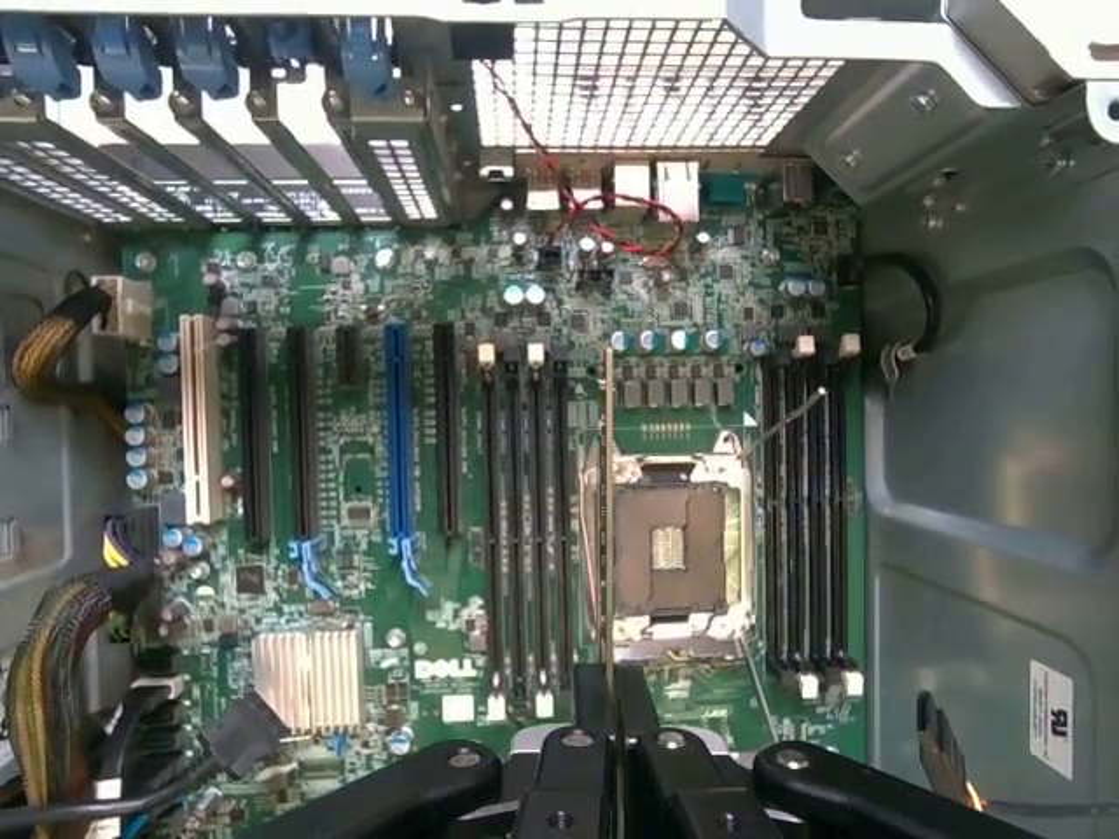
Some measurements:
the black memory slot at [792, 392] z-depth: 0.31 m.
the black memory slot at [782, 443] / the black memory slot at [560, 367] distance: 0.11 m.
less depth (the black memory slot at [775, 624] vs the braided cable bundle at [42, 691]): The braided cable bundle.
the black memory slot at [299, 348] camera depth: 0.29 m.
